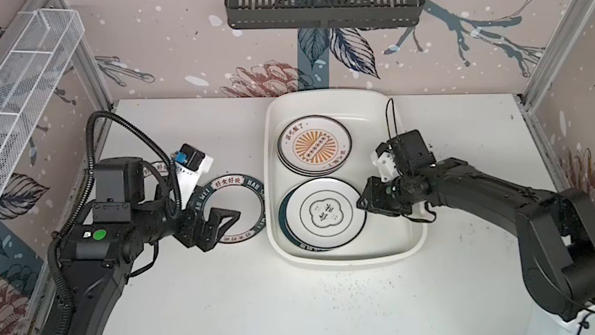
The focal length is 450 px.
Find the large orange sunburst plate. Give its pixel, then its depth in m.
(309, 146), 1.105 m
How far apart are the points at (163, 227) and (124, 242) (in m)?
0.11
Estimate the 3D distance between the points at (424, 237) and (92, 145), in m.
0.62
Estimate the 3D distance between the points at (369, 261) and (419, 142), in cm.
23.8
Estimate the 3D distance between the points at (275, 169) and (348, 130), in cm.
21.5
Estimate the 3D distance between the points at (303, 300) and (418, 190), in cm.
33.7
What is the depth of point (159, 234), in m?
0.65
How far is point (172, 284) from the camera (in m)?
0.91
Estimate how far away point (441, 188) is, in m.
0.70
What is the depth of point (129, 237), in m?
0.55
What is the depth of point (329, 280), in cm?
91.1
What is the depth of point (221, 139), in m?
1.16
